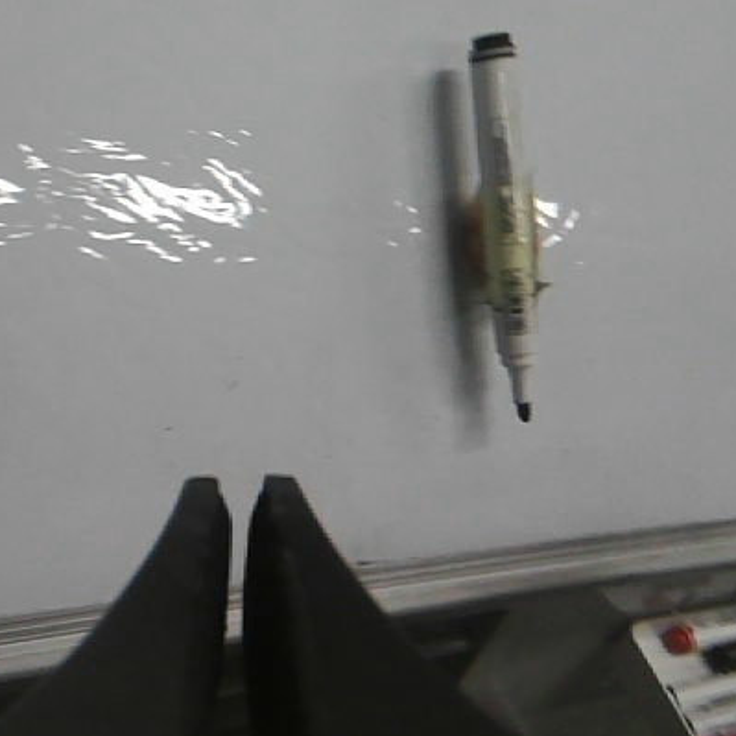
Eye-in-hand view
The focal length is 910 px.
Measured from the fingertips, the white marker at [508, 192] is 8.7 inches away.
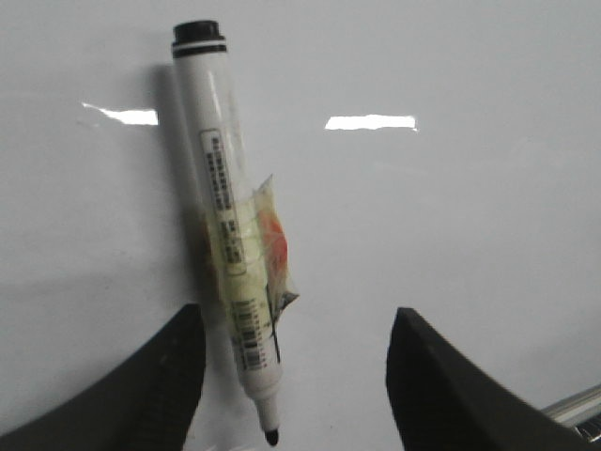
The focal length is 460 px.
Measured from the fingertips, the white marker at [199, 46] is 3.3 inches away.
